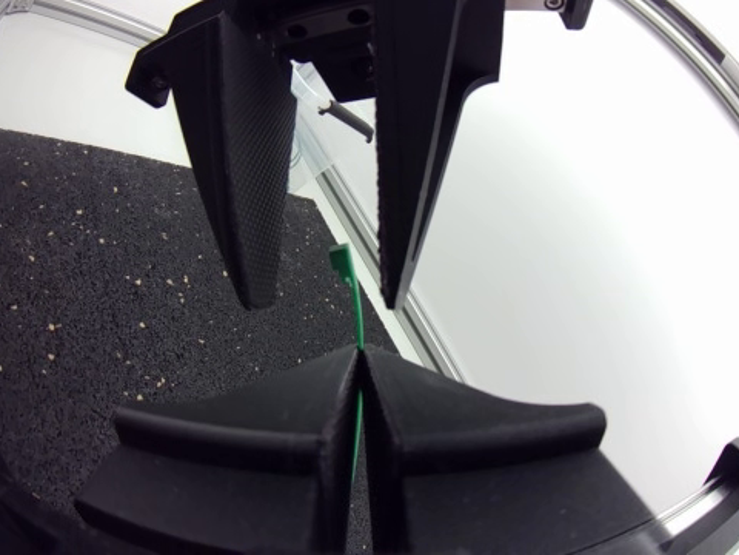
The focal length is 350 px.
Question: How far away from the viewer does the surface at <93, 199> sit? Reply in plain English.
Answer: Approximately 23.8 centimetres.

Question: What depth does the camera see the surface at <531, 201> at? Reply in plain English.
Answer: Somewhere near 53.7 centimetres.

Question: distance camera the surface at <294, 299>
Reply in plain English.
Answer: It's 40.1 centimetres away.

Question: Does the surface at <160, 201> appear deeper in the image than the surface at <516, 264>? (yes/no)
Answer: No

Question: What's the 3D distance the surface at <93, 199> to the surface at <330, 216>? Reply in plain English.
Answer: Approximately 44.4 centimetres.

Question: What's the distance from my viewpoint to the surface at <123, 273>? Reply in plain English.
Answer: About 23.6 centimetres.

Question: Give me the direct distance from the surface at <531, 201> to the surface at <294, 299>. Reply in plain English.
Answer: I'd say 41.5 centimetres.

